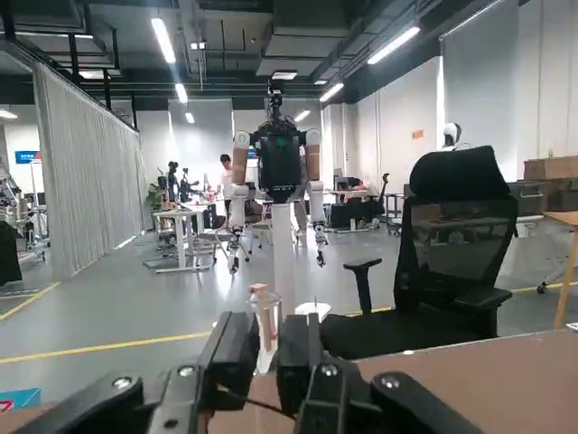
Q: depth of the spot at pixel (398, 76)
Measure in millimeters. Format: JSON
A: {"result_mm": 6794}
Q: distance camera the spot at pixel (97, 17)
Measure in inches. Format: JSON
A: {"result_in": 205}
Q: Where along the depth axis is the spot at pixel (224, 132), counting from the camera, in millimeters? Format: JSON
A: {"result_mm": 6995}
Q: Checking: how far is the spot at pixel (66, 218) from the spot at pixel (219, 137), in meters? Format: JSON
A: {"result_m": 3.41}
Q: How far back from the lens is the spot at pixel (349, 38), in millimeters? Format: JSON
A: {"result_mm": 5874}
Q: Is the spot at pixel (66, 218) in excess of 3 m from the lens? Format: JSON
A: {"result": true}
